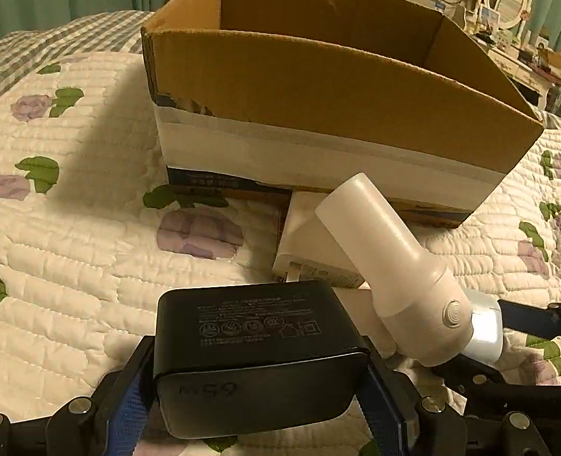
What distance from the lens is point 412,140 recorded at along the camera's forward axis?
0.503ft

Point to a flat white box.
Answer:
(309, 244)

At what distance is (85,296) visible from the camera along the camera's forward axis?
13.3 cm

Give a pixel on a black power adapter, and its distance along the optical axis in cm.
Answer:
(251,355), 8.7 cm

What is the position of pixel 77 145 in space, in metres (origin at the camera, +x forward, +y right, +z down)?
(0.201, -0.148, -0.065)

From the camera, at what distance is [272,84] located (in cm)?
13.1

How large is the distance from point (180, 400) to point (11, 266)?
0.382 ft

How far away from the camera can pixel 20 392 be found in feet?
0.304

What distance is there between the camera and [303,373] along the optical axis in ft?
0.292

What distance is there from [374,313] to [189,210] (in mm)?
123

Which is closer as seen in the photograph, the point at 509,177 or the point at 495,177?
the point at 495,177

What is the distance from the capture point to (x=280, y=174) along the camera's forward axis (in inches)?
6.97

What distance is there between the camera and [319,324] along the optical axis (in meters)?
0.100

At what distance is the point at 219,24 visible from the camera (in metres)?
0.251

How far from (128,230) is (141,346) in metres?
0.091

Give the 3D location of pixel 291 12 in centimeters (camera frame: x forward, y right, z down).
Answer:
(25.3, 1.4, -20.1)

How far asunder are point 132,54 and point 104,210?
0.676ft

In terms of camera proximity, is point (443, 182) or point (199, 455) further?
point (443, 182)
